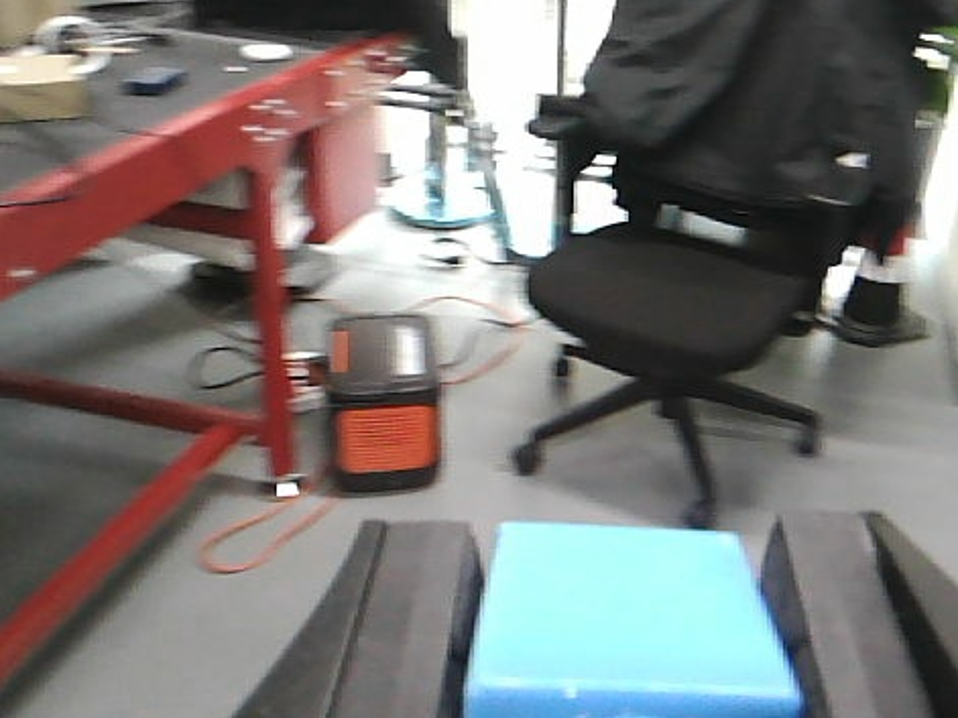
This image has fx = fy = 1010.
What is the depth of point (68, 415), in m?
2.090
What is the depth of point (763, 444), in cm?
218.2
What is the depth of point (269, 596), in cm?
167.0
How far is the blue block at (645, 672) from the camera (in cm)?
8.8
